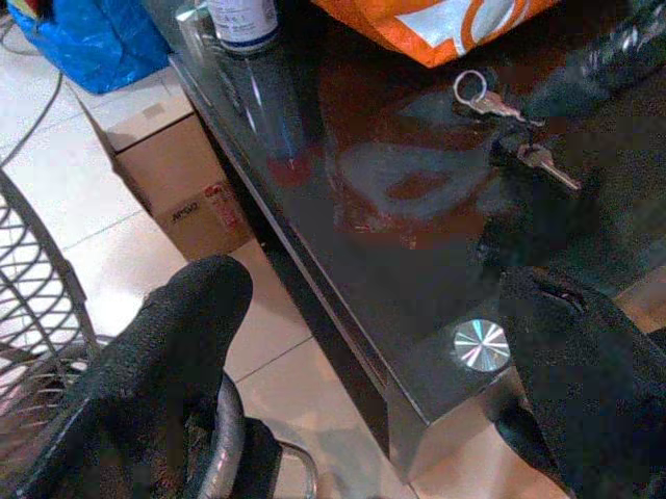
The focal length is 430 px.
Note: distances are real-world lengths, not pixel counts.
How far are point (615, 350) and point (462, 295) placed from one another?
0.553 ft

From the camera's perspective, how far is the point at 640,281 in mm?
223

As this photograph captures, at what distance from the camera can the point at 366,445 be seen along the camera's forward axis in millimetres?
737

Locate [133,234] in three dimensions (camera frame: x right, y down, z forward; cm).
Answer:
(-47.2, -4.2, 97.6)

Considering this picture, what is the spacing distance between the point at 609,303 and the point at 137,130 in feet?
3.177

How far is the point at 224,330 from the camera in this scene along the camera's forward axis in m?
0.089

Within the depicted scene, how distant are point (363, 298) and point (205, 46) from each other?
12.41 inches

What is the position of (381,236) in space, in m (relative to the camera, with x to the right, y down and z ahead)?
(0.029, -0.010, 0.263)

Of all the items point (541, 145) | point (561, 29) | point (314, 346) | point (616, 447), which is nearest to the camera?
point (616, 447)

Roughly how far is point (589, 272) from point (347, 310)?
134mm

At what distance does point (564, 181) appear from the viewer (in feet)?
0.845

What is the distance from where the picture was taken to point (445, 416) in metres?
0.202

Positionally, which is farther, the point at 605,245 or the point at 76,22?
the point at 76,22

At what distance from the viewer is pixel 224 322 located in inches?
3.51

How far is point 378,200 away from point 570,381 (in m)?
0.212

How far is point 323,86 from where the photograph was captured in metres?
0.344

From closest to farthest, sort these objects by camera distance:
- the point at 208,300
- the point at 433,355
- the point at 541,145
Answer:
the point at 208,300
the point at 433,355
the point at 541,145

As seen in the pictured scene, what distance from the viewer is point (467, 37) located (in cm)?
31.3

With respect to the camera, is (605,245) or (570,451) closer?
(570,451)

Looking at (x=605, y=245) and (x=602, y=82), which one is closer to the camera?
(x=605, y=245)

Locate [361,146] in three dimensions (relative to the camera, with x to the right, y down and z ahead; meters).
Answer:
(0.019, -0.077, 0.304)

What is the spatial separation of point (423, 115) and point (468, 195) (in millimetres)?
80

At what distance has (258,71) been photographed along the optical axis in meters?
0.371
